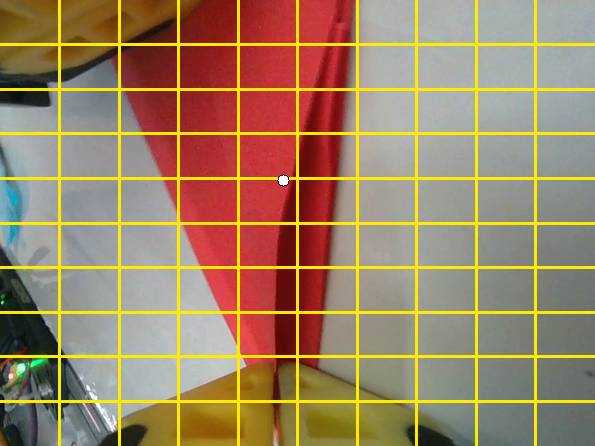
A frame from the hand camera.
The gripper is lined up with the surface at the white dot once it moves 0.1 centimetres right and 4.7 centimetres up.
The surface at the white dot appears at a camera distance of 8.0 centimetres.
